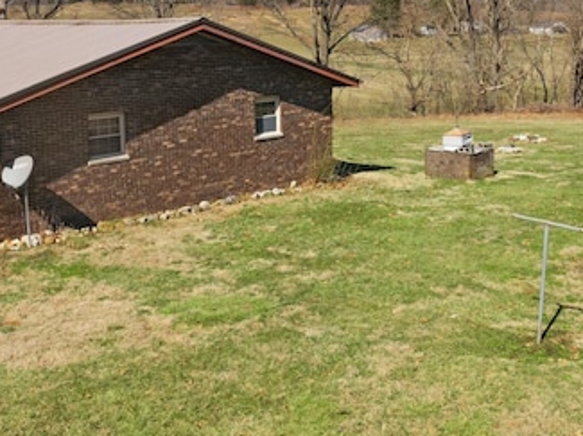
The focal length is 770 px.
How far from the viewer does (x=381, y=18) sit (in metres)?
37.2

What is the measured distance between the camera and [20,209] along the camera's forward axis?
13.9 meters

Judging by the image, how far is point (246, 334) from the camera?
9.87 meters

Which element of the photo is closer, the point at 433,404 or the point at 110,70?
the point at 433,404

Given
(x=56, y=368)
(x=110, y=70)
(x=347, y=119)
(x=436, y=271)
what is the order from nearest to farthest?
(x=56, y=368), (x=436, y=271), (x=110, y=70), (x=347, y=119)

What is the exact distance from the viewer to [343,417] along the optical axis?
25.4ft

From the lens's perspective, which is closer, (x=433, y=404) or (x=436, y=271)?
(x=433, y=404)

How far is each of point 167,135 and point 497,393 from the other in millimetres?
9743

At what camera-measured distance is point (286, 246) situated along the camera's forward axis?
1369 cm

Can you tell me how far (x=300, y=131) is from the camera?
60.1ft

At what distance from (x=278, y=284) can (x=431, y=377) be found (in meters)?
3.75

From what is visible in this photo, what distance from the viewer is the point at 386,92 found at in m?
37.7

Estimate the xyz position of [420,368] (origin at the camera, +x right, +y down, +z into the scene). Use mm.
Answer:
(1467, 1696, 8677)

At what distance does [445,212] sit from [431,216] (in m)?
0.46

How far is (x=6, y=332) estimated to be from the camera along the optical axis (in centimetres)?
1024

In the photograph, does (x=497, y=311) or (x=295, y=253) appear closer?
(x=497, y=311)

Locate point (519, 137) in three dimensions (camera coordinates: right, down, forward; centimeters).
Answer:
(779, -276, 2556)

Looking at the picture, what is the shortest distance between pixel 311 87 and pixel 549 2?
22.9m

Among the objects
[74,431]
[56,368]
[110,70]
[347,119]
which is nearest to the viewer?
[74,431]

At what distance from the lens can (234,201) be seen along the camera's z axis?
56.1ft

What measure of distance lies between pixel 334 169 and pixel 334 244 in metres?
6.16

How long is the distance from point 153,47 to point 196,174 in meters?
2.86

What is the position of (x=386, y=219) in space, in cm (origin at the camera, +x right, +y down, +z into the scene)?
(192, 3, 1535)
